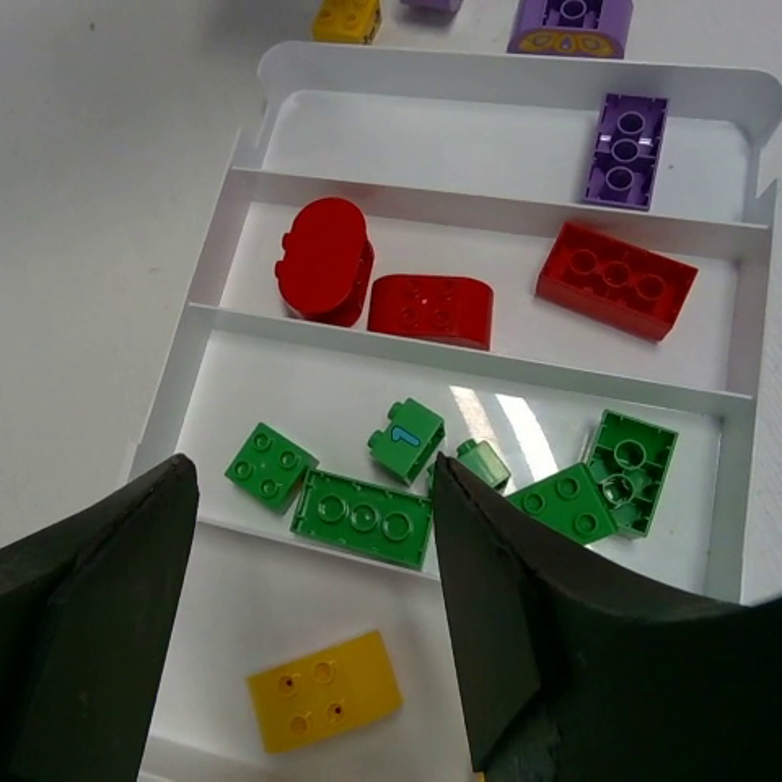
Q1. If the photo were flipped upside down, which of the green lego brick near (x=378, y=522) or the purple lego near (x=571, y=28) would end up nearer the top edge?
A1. the green lego brick

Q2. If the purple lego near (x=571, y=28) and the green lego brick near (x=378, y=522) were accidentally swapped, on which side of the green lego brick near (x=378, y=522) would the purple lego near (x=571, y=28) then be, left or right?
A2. left

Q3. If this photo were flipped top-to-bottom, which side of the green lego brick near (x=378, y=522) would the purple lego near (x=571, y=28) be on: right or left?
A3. right

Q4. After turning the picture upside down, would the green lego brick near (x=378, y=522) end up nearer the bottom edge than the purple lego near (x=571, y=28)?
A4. no

